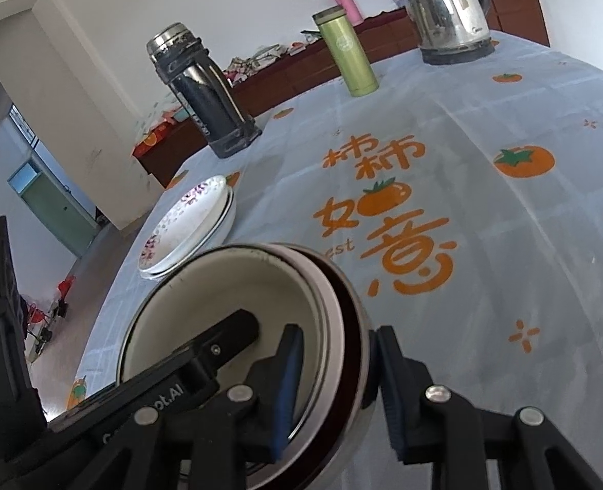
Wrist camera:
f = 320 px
Query: The point at (500, 124) or the point at (136, 39): which one is farther away from the camera?
Result: The point at (136, 39)
Query: Estimate depth: the point at (104, 116). Roughly is fine.
Result: 2743mm
Query: As seen in the photo, which lies farther from the camera: the point at (367, 482) or the point at (501, 34)?
Result: The point at (501, 34)
Query: Is the point at (373, 138) out past 1000mm from the camera? True or false?
Result: False
Query: What's the z-distance of the point at (372, 29) from the camera? Roughly is fine.
Result: 1774mm
